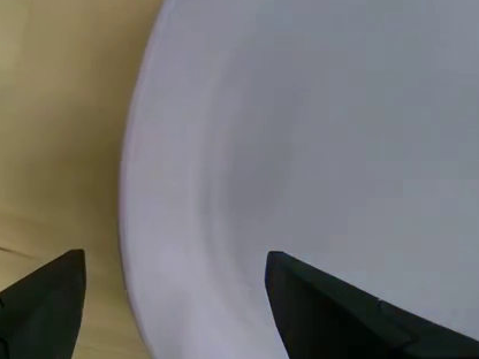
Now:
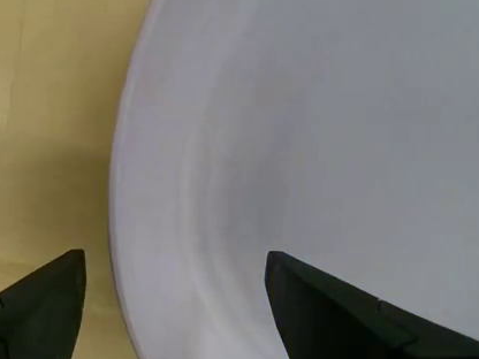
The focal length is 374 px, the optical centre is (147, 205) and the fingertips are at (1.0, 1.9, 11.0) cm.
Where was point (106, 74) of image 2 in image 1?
[122, 36]
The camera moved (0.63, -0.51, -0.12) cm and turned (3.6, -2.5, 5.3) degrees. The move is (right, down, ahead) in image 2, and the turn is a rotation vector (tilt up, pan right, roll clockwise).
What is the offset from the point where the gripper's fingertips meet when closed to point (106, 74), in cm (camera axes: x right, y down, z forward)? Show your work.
In image 1: (122, 36)
Lens distortion: small
Without the rotation = (122, 36) rotated by (-3.6, 2.5, -5.3) degrees = (125, 66)
Shift in x = 125 − 106 = 19 px
Pixels from centre = 125 − 147 = -22 px
Depth = (focal length × move right − pixels from centre × move ahead) / shift = (374 × 0.63 − (-22) × (-0.12)) / 19 = (235.62 − 2.64) / 19 = 232.98 / 19 = 12.3 cm
Right of the camera = (x − centre x) × depth / focal length = (106 − 147) × 12.3 / 374 = -1.3 cm
Down from the camera = (y − centre y) × depth / focal length = (74 − 205) × 12.3 / 374 = -4.3 cm
From the fingertips = (right, down, depth) − fingertips = (-1.3, -4.3, 12.3) − (1.0, 1.9, 11.0) = (-2.3, -6.2, 1.3) cm
Between the fingers? no
